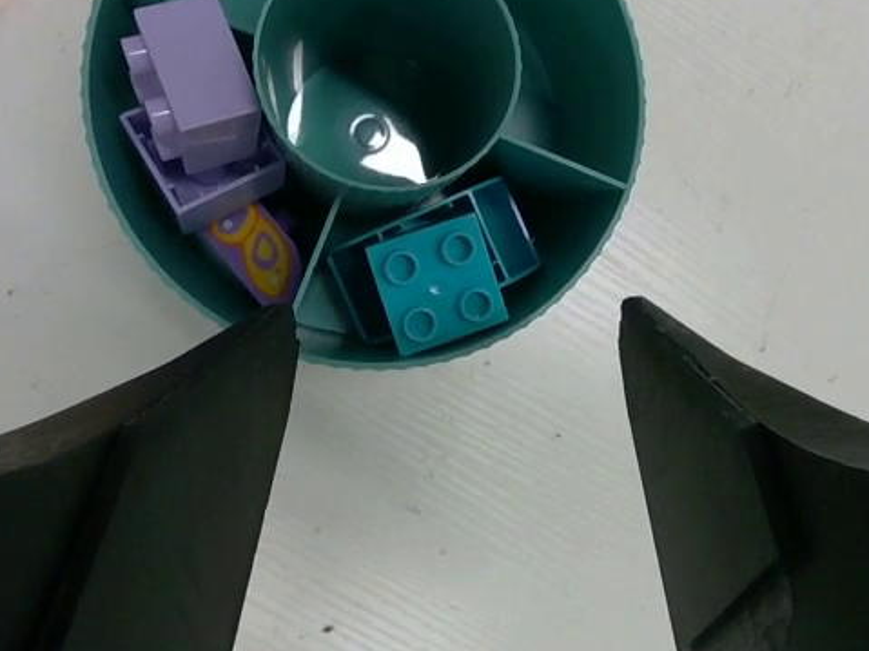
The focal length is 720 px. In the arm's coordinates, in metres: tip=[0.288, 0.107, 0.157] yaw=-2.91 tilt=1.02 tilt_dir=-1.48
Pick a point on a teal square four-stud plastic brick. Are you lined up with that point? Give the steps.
Teal square four-stud plastic brick: pixel (436, 281)
Spot straight below the gripper: (428, 317)
Gap right in the image ≈ 0.001 m
Gap up in the image ≈ 0.010 m
Image right, in the arm's axes = (cos(yaw), sin(yaw)) = (cos(-2.91), sin(-2.91)) = (-0.973, -0.230)
Image up, in the arm's axes = (-sin(yaw), cos(yaw)) = (0.230, -0.973)
Move = gap right × image right + gap up × image up = 0.001 × (-0.973, -0.230) + 0.010 × (0.230, -0.973) = (0.001, -0.010) m
New position = tip + move = (0.288, 0.107) + (0.001, -0.010) = (0.289, 0.097) m
Length of the move = √(0.001² + (-0.010)²) = 0.010 m
Lined up (within 0.02 m)? 0.010 < 0.02, so yes
